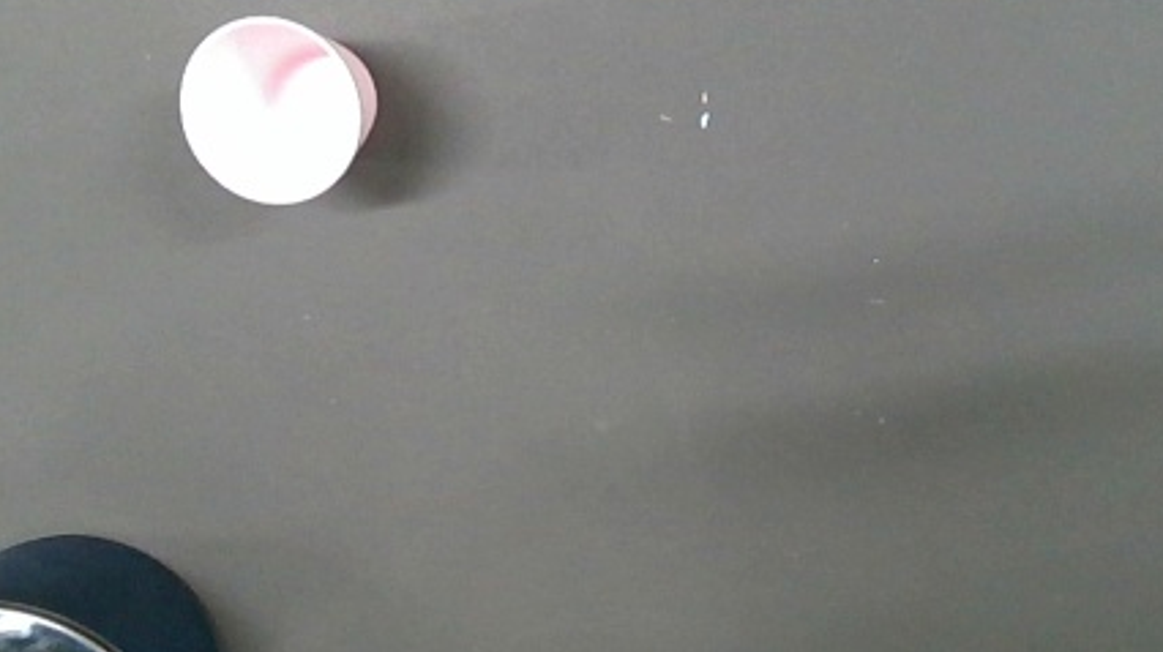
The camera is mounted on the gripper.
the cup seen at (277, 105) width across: 80 millimeters
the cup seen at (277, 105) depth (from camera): 509 millimeters
